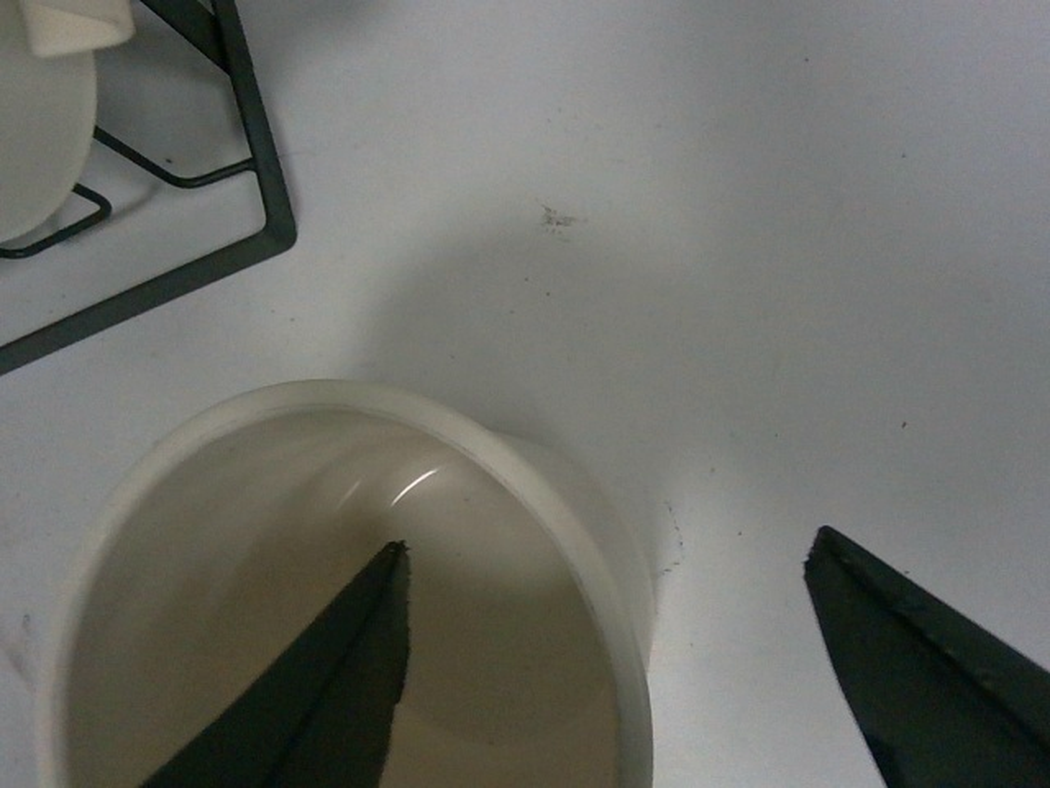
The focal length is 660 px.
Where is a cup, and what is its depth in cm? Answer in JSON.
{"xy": [215, 544], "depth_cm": 12.5}
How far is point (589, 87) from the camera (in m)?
0.183
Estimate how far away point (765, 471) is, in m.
0.163
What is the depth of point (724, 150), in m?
0.173
